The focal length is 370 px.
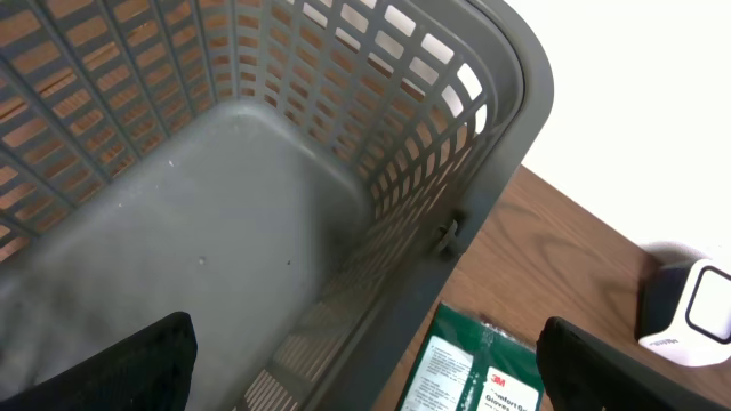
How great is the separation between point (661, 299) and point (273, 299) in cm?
50.2

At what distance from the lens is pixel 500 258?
0.499 m

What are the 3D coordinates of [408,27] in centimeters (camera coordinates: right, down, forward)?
(3.0, -13.3, 27.6)

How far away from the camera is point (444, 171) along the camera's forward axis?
0.277m

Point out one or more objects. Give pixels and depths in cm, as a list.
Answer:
- basket (503,80): 24.0 cm

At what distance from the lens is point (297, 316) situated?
394 mm

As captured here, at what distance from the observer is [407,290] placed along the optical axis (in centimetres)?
16.1

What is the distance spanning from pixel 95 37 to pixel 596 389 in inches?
13.54

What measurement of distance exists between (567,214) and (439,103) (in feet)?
1.196

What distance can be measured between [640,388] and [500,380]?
38.6cm

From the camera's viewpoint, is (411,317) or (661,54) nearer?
(411,317)

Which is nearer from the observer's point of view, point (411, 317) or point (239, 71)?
point (411, 317)

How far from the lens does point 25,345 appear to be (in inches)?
12.86

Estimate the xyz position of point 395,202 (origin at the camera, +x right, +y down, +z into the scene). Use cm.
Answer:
(2.9, -0.3, 39.9)

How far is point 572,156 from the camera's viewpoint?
51.7 cm

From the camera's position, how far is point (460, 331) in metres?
0.426

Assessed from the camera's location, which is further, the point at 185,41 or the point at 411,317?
the point at 185,41

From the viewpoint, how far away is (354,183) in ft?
1.519
